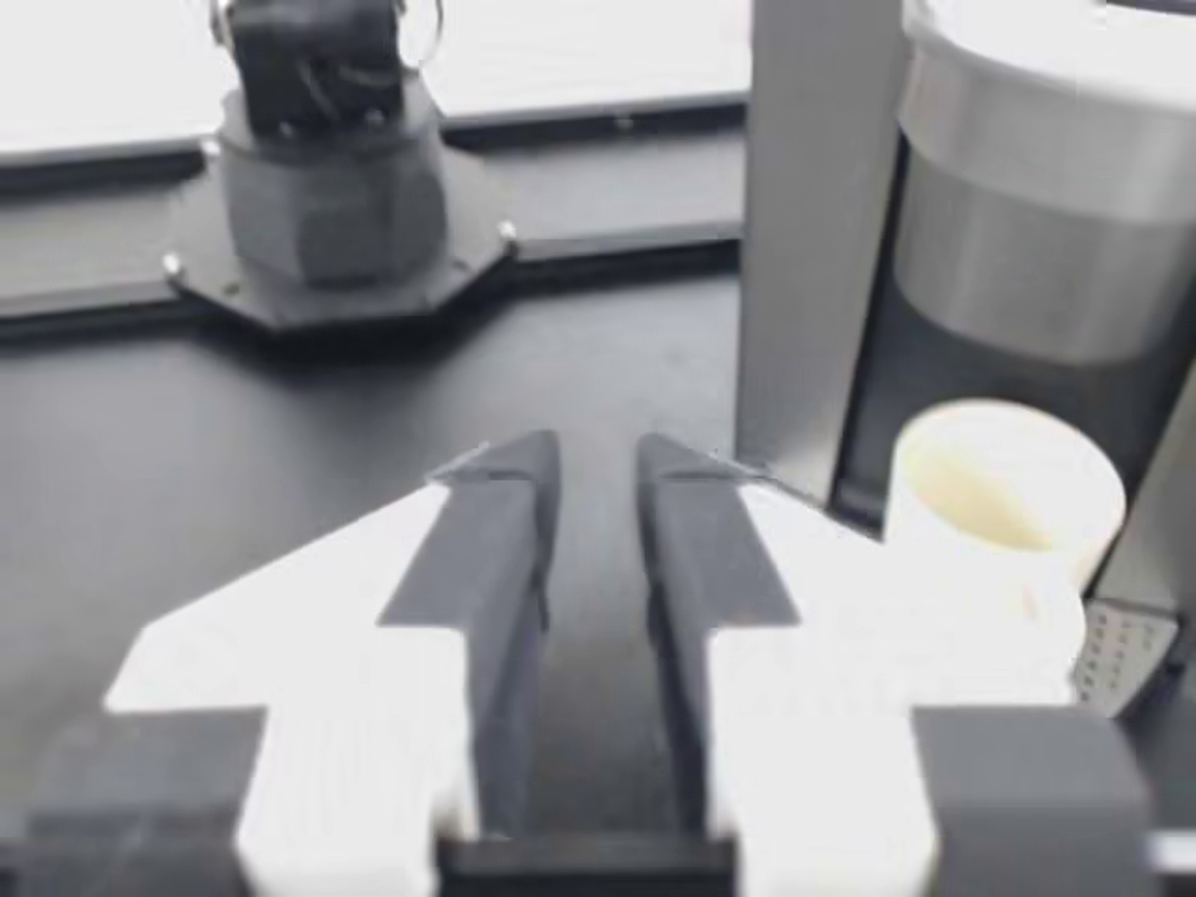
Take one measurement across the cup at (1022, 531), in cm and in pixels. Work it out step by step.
Physical size ≈ 7.5 cm
Edges: (889, 489), (1101, 557)
Apparent size = sqrt((1101 - 889)^2 + (557 - 489)^2) = 223 px
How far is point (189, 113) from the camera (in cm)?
83.5
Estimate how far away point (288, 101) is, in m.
0.611
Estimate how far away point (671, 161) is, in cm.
78.7
